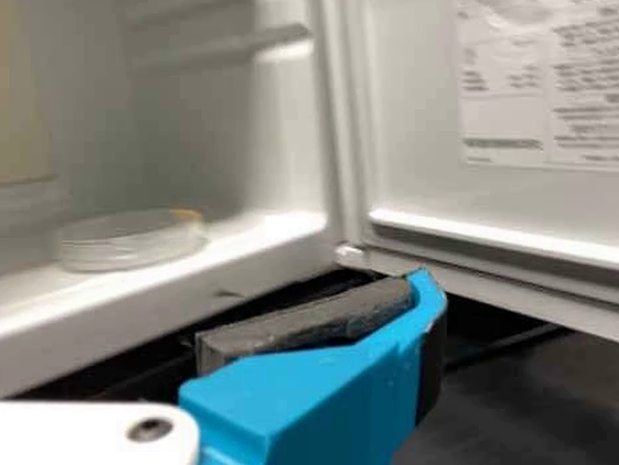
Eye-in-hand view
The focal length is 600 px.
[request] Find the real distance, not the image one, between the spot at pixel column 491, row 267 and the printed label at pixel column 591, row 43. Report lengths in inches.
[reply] 5.1 inches
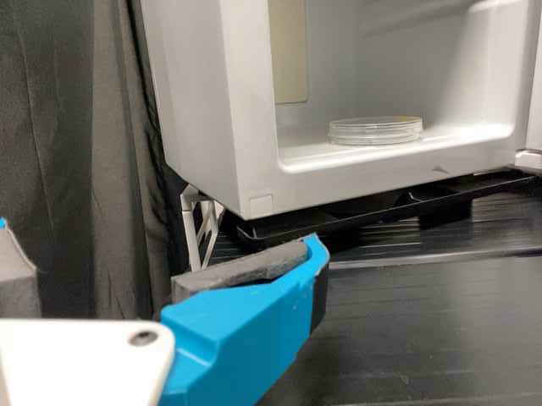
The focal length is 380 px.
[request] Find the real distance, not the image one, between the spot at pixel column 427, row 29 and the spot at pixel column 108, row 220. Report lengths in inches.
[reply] 23.2 inches
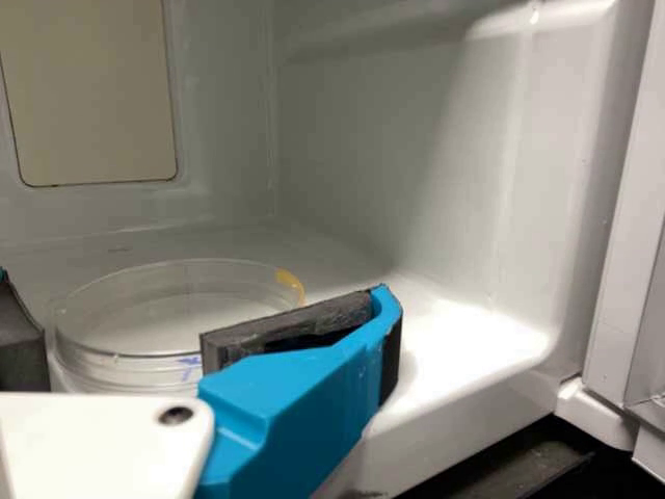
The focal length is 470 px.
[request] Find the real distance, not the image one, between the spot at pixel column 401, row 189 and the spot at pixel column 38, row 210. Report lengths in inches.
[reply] 9.7 inches
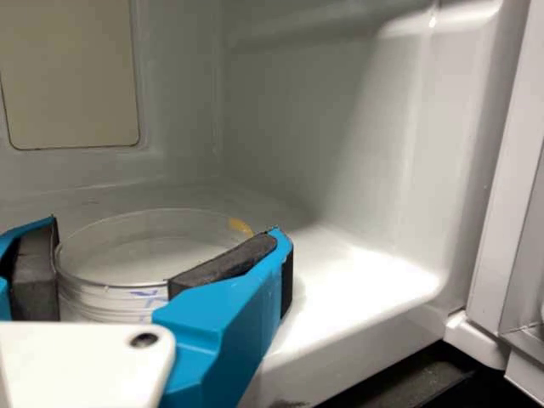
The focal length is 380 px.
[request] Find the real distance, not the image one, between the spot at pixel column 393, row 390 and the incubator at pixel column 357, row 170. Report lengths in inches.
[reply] 4.7 inches
